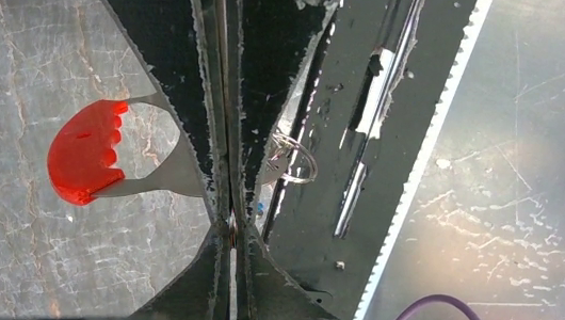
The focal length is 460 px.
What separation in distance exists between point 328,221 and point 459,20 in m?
0.198

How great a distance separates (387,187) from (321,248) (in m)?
0.081

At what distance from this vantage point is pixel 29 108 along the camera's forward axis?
30.9 centimetres

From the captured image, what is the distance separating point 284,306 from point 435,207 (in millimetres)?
398

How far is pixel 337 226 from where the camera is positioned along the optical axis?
1.388 ft

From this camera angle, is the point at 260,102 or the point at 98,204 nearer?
the point at 260,102

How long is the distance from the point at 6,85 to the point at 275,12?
298 millimetres

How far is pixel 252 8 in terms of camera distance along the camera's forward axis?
0.228 ft

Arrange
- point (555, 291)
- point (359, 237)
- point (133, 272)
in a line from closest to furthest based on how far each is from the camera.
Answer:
point (133, 272)
point (359, 237)
point (555, 291)

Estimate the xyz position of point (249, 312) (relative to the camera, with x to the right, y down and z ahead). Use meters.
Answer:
(-0.006, 0.026, 0.077)

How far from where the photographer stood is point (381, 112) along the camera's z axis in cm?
39.4

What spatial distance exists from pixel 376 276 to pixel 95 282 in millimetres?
264

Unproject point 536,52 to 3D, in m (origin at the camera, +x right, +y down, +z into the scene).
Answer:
(0.218, -0.092, 0.420)

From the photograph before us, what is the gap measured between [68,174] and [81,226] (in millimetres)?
225

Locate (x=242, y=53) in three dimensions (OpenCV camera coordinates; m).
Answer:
(-0.007, -0.018, 0.077)

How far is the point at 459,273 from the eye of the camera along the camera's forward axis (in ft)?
1.620

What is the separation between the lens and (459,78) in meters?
0.406

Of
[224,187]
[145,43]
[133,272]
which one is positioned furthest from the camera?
[133,272]

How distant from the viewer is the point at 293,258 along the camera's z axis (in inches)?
16.63

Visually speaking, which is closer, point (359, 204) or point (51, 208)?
point (51, 208)

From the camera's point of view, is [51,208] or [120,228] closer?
[51,208]

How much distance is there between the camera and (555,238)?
1.691 ft

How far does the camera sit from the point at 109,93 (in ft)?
1.059
